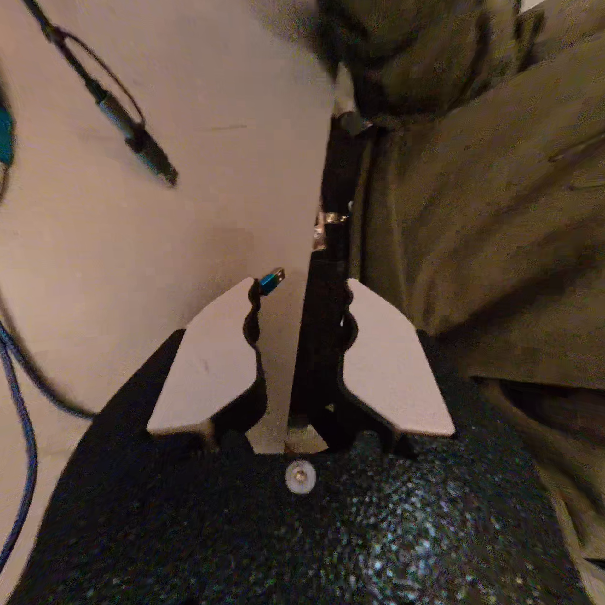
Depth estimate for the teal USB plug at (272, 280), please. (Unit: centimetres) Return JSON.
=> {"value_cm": 22.2}
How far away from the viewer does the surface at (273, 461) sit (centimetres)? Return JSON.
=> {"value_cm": 5.1}
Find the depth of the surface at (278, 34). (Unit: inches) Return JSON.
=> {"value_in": 8.5}
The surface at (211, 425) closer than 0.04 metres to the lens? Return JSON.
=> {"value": false}
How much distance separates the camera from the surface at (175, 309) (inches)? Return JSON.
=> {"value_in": 7.3}
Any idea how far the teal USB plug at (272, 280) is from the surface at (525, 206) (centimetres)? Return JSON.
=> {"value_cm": 24.1}
